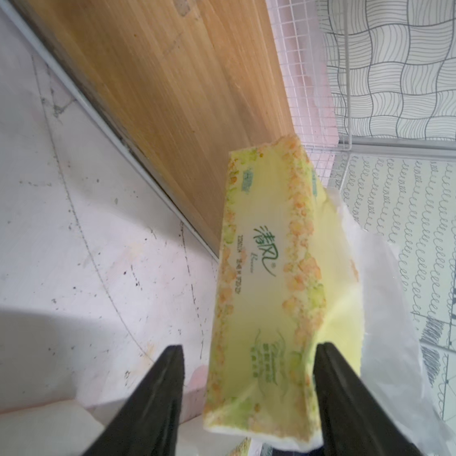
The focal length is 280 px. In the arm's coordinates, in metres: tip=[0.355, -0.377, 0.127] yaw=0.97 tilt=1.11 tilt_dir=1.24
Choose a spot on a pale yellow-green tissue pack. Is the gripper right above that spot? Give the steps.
Pale yellow-green tissue pack: at (256, 402)
Going straight down, the gripper lands at: (63, 284)
Offset right in the picture: about -0.002 m
Offset up in the picture: about -0.013 m
Picture right, in the arm's axes = (cos(yaw), sin(yaw)) = (cos(0.97), sin(0.97)) = (0.565, 0.825)
Picture up, in the arm's axes = (-sin(yaw), cos(yaw)) = (-0.825, 0.565)
Move = offset right * picture right + offset up * picture up = -0.002 * (0.565, 0.825) + (-0.013) * (-0.825, 0.565) = (0.010, -0.009) m
Goal = tip + move = (0.355, -0.377) + (0.010, -0.009) = (0.365, -0.386) m
Distance to move = sqrt(0.010^2 + (-0.009)^2) = 0.013 m
Lined up (within 0.02 m)? 0.013 < 0.02, so yes
